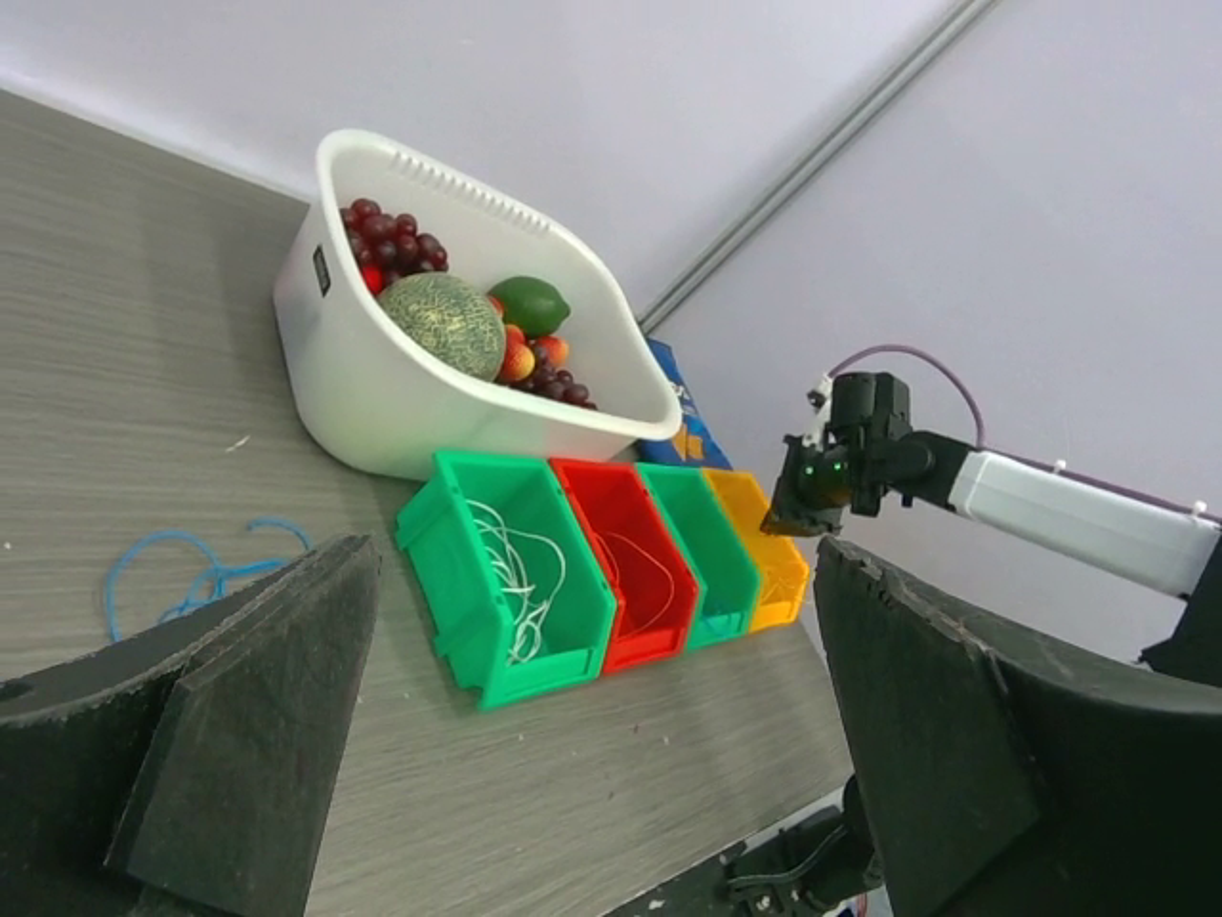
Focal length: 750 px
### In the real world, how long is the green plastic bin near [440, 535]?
around 18.4 centimetres

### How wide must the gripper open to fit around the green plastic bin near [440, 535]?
around 12.9 centimetres

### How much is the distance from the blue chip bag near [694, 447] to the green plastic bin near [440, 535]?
around 51.1 centimetres

